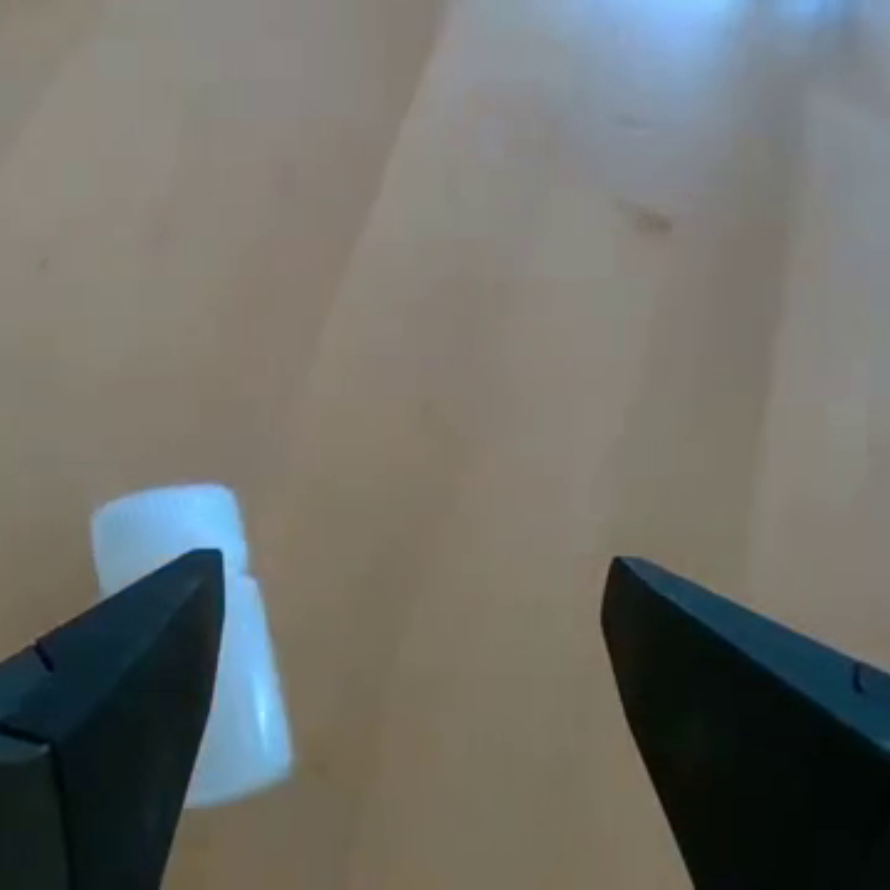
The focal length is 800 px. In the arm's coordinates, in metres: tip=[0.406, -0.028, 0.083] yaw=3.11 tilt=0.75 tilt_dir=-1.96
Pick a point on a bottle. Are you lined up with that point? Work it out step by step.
Bottle: pixel (248, 703)
Where the gripper would land, going straight down: (273, 653)
Error right in the picture ≈ -0.009 m
Error up in the picture ≈ -0.012 m
Picture right, in the arm's axes = (cos(yaw), sin(yaw)) = (cos(3.11), sin(3.11)) = (-1.000, 0.032)
Picture up, in the arm's axes = (-sin(yaw), cos(yaw)) = (-0.032, -1.000)
Move = error right × picture right + error up × picture up = -0.009 × (-1.000, 0.032) + (-0.012) × (-0.032, -1.000) = (0.009, 0.012) m
Target = tip + move = (0.406, -0.028) + (0.009, 0.012) = (0.415, -0.016) m
Length of the move = √(0.009² + 0.012²) = 0.015 m
Lined up (within 0.02 m)? 0.015 < 0.02, so yes
